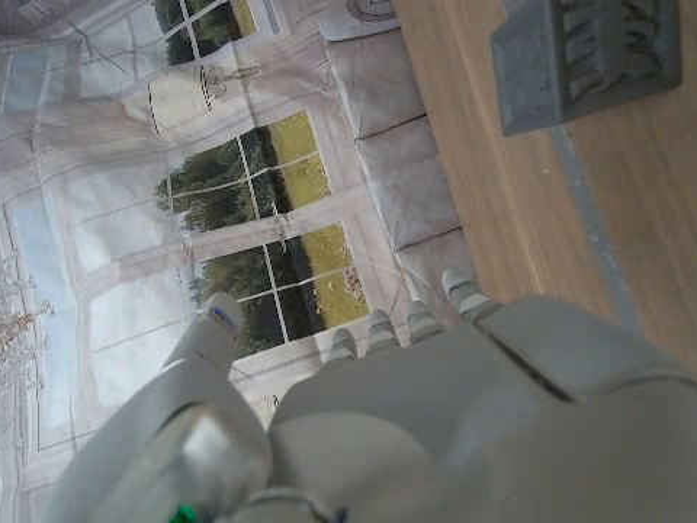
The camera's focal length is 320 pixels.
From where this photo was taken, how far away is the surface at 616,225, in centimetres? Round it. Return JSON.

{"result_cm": 21}

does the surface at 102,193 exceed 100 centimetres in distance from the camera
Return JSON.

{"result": false}

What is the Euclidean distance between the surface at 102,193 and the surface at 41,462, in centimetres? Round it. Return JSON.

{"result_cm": 40}

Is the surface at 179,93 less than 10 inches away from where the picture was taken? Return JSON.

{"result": false}

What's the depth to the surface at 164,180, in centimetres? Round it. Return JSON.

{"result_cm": 54}

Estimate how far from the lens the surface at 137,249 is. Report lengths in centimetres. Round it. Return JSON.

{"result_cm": 49}

